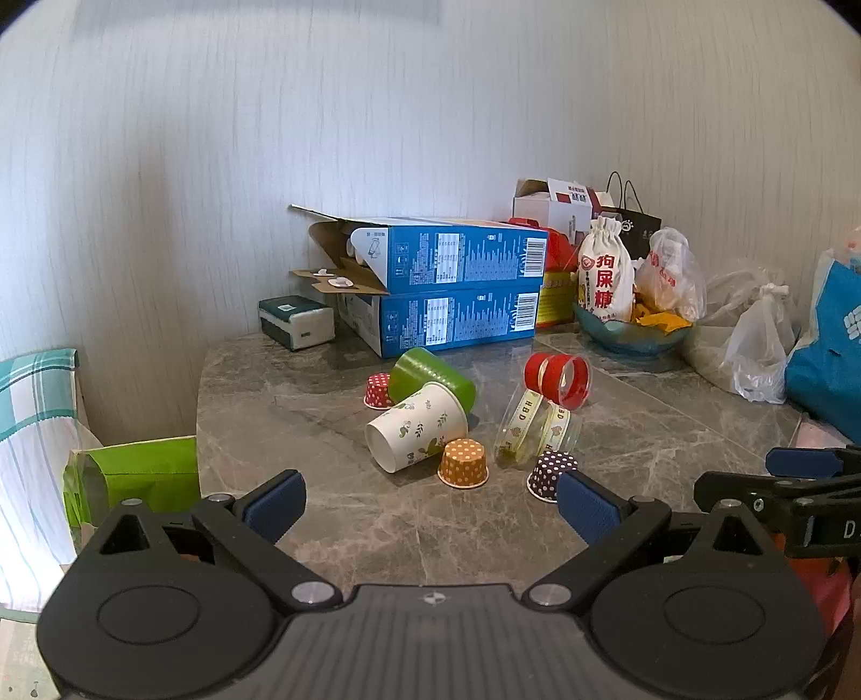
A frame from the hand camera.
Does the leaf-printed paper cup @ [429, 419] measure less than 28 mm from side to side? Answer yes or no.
No
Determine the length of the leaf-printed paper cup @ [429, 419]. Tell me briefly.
Looks like 98 mm.
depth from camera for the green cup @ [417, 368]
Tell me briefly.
Maybe 452 mm.
